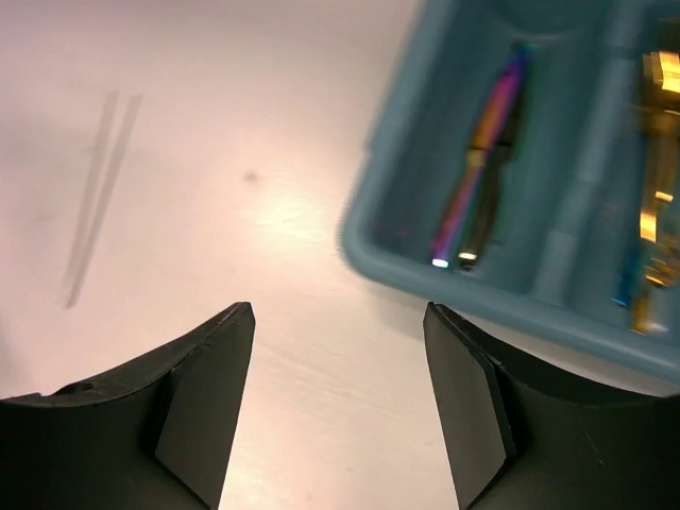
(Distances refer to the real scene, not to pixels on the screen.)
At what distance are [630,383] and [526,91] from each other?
240 mm

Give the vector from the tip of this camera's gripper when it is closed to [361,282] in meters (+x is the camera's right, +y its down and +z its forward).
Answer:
(0.021, 0.003, 0.198)

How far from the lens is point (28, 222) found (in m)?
0.431

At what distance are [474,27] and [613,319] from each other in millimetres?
251

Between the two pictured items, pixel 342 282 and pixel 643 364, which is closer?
pixel 643 364

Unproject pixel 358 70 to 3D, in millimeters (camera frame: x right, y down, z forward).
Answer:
(21, -174, 398)

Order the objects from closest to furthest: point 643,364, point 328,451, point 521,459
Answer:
1. point 521,459
2. point 643,364
3. point 328,451

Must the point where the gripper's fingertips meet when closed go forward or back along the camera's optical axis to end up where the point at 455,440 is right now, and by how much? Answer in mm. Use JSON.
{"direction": "back", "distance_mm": 38}

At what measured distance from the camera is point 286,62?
1.370 feet

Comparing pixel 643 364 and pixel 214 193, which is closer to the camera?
pixel 643 364

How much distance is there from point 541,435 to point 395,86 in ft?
0.858

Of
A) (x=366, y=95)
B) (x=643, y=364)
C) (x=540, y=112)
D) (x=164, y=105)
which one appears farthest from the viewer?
(x=164, y=105)

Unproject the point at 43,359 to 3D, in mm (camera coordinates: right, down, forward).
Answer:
(-275, 100, 388)

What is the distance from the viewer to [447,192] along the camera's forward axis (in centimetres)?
34.0

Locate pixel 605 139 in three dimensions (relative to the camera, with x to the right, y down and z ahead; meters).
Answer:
(0.171, -0.072, 0.263)

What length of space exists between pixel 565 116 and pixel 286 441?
0.340 metres

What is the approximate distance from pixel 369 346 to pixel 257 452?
0.397ft

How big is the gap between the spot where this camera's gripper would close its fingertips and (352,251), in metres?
0.114

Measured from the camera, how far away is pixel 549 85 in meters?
0.347

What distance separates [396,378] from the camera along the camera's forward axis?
0.323 meters

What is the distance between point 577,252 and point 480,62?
0.604 feet

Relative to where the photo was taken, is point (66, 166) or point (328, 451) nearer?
point (328, 451)

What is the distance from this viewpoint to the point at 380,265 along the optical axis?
0.833 feet

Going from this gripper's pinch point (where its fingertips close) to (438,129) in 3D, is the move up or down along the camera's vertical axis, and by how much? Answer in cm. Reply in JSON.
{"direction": "up", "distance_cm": 11.7}

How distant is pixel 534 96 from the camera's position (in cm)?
34.9

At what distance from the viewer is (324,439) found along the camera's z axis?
32.2cm

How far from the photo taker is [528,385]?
2.87 inches
